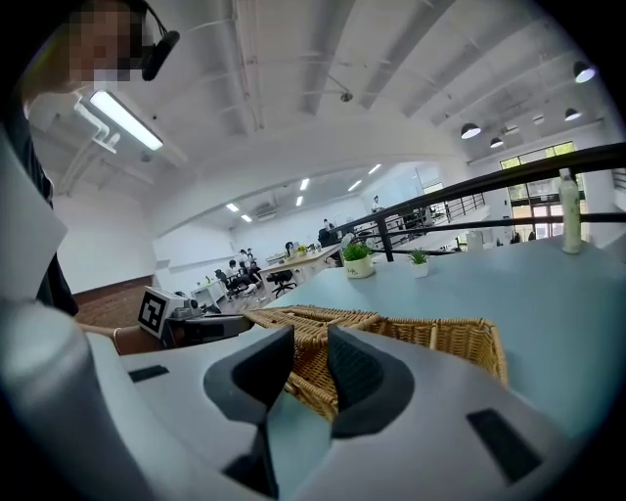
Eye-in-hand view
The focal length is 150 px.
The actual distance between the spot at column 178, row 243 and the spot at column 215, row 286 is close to one hundred seventy-seven centimetres.
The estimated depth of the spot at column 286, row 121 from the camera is two hundred thirty-nine centimetres.
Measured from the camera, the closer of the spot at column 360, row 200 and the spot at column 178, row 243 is the spot at column 178, row 243.
